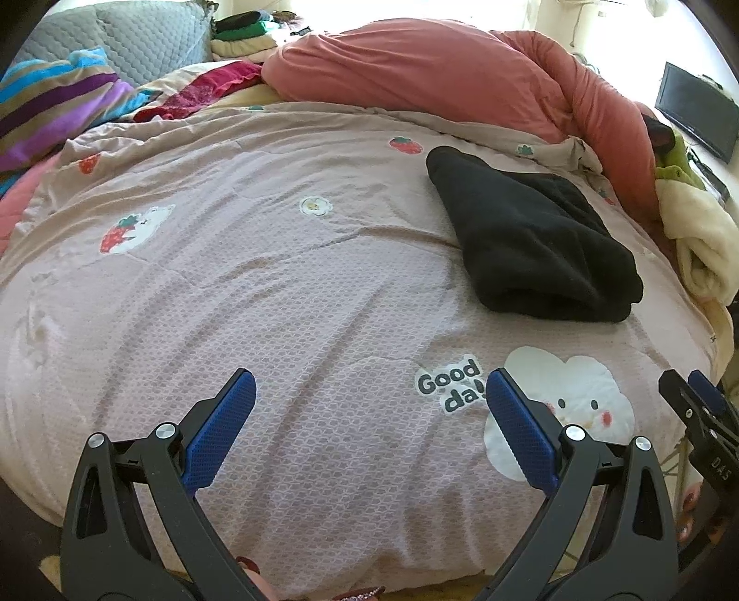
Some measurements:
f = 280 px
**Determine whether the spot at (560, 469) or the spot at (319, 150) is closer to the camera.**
The spot at (560, 469)

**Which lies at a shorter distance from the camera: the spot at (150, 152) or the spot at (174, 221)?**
The spot at (174, 221)

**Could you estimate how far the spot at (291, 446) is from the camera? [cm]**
12.3 cm

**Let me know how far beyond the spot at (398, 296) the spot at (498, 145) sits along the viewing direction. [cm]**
26.7 cm

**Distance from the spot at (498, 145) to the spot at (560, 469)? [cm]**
58.3 cm

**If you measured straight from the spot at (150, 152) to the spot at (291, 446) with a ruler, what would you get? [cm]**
49.7 cm

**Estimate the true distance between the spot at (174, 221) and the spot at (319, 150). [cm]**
23.2 cm

